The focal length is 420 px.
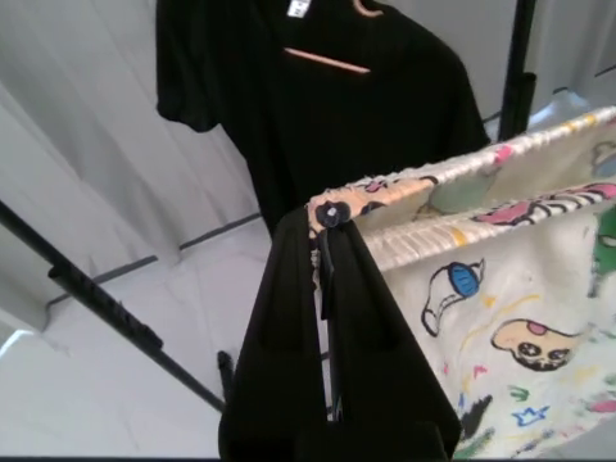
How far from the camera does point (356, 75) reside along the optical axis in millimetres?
443

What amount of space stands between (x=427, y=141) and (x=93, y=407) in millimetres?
1281

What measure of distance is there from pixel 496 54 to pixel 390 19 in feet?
4.02

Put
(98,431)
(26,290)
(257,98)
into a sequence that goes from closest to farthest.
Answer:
1. (257,98)
2. (98,431)
3. (26,290)

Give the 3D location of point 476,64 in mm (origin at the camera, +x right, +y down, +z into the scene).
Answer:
(558, -553, 1430)

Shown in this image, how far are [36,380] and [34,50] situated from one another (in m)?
1.05

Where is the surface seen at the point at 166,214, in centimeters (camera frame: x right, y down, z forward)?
(-50.6, -5.7, 146.2)

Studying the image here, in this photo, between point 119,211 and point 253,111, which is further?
point 119,211

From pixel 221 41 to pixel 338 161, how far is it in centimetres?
20.5

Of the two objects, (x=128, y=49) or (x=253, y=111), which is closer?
(x=253, y=111)

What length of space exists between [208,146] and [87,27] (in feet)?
1.55

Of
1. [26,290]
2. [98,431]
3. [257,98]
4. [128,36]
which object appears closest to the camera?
[257,98]

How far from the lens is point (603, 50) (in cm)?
157.5

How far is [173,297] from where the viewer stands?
144.0 cm

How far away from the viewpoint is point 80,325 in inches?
56.75

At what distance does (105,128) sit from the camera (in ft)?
3.80

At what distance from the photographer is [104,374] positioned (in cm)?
130.1

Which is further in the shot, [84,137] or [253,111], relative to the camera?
[84,137]

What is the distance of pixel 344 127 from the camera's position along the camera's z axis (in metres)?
0.50

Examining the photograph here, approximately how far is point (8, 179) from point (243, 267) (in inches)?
30.20

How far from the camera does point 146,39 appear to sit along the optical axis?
1018mm

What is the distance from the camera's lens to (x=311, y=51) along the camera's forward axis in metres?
0.45

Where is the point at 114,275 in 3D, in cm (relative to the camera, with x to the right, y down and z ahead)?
(-73.8, 17.0, 154.8)
